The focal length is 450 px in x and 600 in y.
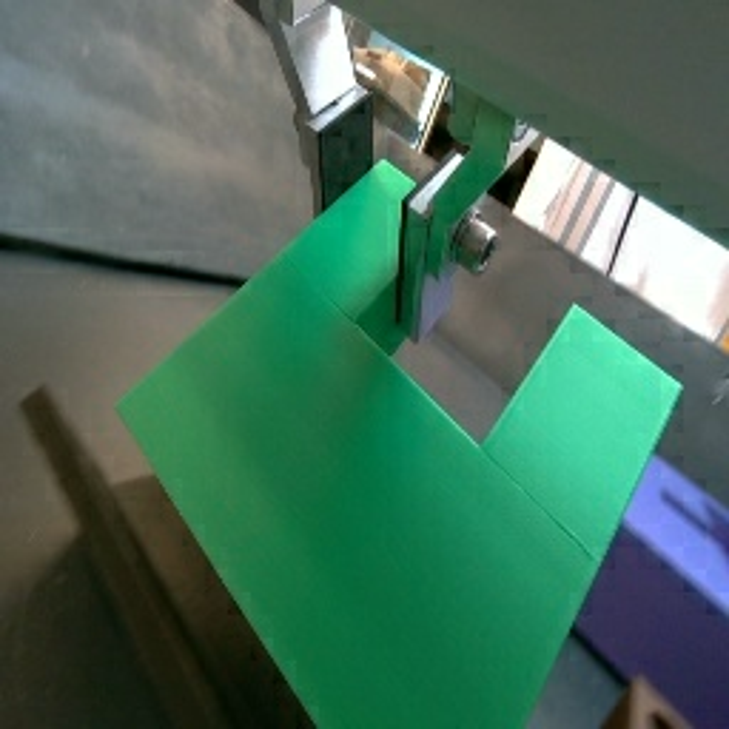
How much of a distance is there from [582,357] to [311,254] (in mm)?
77

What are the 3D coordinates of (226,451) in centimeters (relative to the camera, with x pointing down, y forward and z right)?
(1.5, 10.4, -3.0)

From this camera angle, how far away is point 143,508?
0.144 metres

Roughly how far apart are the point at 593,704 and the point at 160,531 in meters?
0.192

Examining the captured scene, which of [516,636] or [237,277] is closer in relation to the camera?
[516,636]

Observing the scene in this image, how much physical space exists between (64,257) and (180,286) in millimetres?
71

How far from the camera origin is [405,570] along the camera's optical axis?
9.2cm

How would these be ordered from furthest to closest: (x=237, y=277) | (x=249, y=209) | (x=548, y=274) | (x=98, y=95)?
(x=548, y=274) → (x=249, y=209) → (x=237, y=277) → (x=98, y=95)

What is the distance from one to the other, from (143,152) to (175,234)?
0.045m

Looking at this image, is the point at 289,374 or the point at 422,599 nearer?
the point at 422,599

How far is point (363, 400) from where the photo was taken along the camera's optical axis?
109 millimetres

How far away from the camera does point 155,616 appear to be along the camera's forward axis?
0.085 m

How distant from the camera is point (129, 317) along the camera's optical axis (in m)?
0.241

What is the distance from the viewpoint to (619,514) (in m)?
0.096

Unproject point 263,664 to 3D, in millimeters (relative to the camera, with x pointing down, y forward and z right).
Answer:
(64, 126, -27)

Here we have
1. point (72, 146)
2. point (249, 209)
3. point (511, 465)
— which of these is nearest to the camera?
point (511, 465)

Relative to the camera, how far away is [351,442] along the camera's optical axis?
10.5 centimetres

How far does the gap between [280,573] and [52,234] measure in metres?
0.227

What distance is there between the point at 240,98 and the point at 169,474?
0.353 metres

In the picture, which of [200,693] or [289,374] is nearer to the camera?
[200,693]

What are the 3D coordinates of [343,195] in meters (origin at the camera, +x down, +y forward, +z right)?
(-0.040, 0.142, -0.004)

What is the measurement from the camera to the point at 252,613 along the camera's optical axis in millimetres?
90

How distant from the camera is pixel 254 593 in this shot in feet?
0.299
